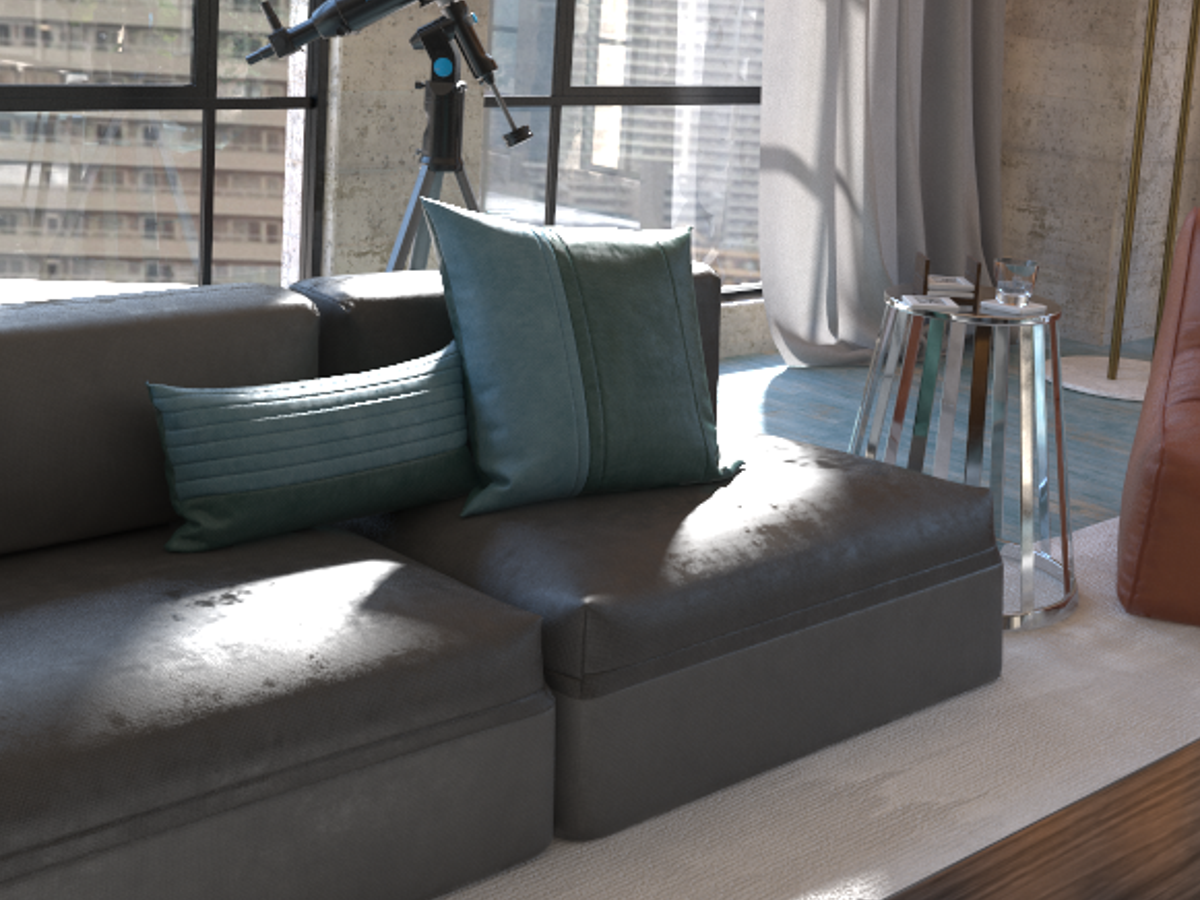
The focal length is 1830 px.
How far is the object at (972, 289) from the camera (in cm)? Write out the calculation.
Opposite edges: (901, 297), (1043, 303)
Physical span ≈ 28.3 cm
Span in pixels = sqrt((1043 - 901)^2 + (303 - 297)^2) = 142 px
Depth = focal length * physical span / span in pixels = 1830 * 28.3 / 142 = 364.7 cm
